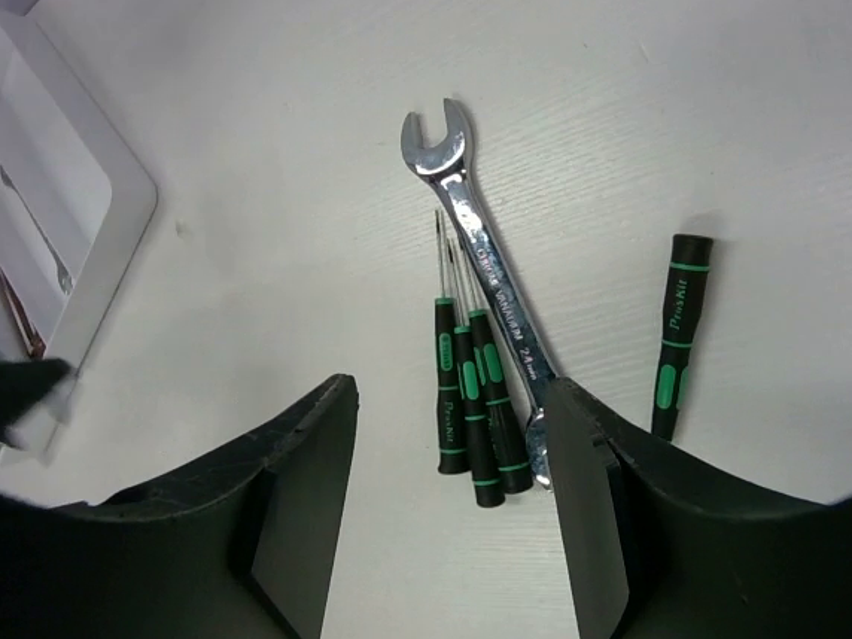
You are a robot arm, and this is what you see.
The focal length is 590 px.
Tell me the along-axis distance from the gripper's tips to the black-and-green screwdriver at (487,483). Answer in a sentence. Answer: In the pointing direction, the distance still to close between the jaws and the black-and-green screwdriver at (487,483) is 0.052 meters.
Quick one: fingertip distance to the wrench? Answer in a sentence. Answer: The separation between the fingertips and the wrench measures 0.193 meters.
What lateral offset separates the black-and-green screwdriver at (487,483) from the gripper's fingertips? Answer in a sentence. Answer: For the fingers to line up with the black-and-green screwdriver at (487,483), the hand should shift 0.021 meters to the right.
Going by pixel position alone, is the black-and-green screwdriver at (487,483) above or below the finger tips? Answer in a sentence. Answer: The black-and-green screwdriver at (487,483) appears below the finger tips in the picture.
